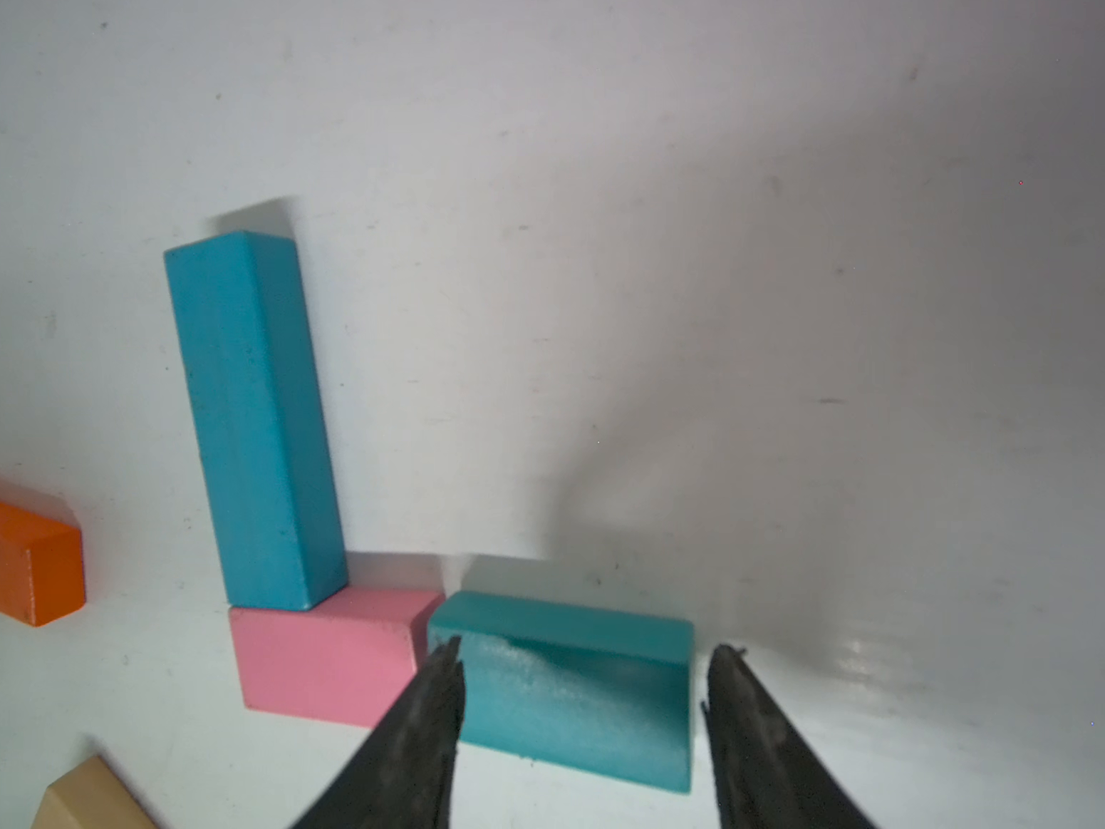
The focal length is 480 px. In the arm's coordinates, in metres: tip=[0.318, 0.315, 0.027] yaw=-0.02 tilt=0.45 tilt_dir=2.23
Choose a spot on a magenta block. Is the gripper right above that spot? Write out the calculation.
Magenta block: pixel (330, 661)
Where the gripper would land: (602, 657)
Error right in the image ~ -0.070 m
Error up in the image ~ -0.014 m
Image right, in the arm's axes = (cos(yaw), sin(yaw)) = (cos(-0.02), sin(-0.02)) = (1.000, -0.020)
Image up, in the arm's axes = (-sin(yaw), cos(yaw)) = (0.020, 1.000)
Move = error right * image right + error up * image up = -0.070 * (1.000, -0.020) + (-0.014) * (0.020, 1.000) = (-0.070, -0.013) m
Target = tip + move = (0.318, 0.315) + (-0.070, -0.013) = (0.248, 0.302) m
Distance to move = sqrt((-0.070)**2 + (-0.013)**2) = 0.071 m
Lined up (within 0.02 m)? 0.071 >= 0.02, so no
